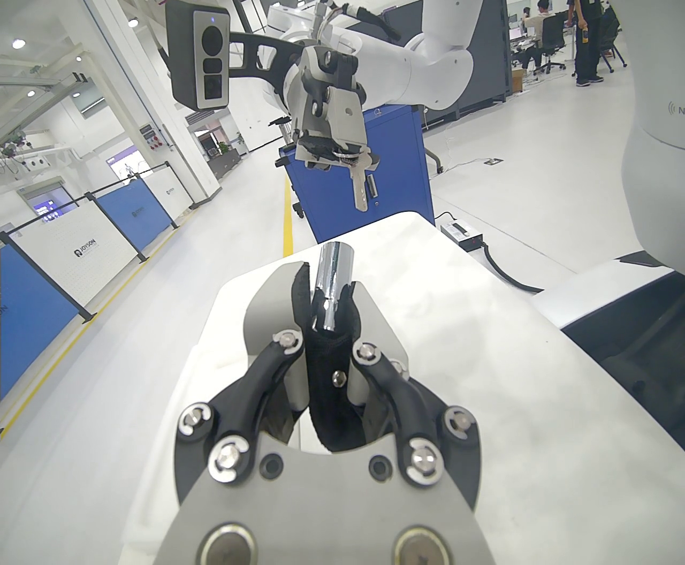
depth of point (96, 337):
2.4 m
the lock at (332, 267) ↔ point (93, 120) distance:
7.5 m
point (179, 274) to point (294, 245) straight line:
1.5 m
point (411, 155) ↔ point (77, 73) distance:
6.7 m
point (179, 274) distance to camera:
2.9 m
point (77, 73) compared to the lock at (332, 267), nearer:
the lock at (332, 267)
